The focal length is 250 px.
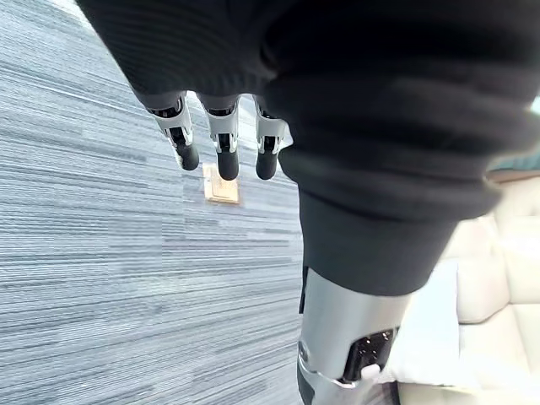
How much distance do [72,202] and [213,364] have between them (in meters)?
0.456

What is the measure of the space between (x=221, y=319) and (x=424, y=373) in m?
0.858

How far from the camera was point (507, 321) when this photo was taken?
909 millimetres

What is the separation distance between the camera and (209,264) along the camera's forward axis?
635 mm

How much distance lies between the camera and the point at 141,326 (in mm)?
510

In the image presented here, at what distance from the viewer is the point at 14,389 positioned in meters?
0.378

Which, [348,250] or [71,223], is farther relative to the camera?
[71,223]

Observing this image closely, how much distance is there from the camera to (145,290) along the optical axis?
0.528 m

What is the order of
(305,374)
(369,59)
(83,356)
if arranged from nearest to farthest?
(369,59) < (305,374) < (83,356)

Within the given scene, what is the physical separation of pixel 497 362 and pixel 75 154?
1354 mm

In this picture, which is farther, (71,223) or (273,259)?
(273,259)

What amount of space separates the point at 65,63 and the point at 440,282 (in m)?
1.298

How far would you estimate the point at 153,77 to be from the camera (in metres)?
0.081

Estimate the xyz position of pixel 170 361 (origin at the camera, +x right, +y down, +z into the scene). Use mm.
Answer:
(-221, 317, 534)

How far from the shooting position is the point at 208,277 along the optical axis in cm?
62.7

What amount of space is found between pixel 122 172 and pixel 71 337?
1.038ft

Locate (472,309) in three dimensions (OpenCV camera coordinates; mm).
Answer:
(712, 363, 930)

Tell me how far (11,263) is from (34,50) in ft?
1.288

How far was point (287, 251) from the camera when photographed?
0.811 metres

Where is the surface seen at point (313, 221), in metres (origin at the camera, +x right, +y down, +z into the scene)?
(0.010, 0.003, 0.070)

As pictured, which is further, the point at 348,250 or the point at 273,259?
the point at 273,259

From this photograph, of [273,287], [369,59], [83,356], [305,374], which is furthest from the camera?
[273,287]

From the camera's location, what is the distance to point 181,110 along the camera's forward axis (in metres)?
0.129
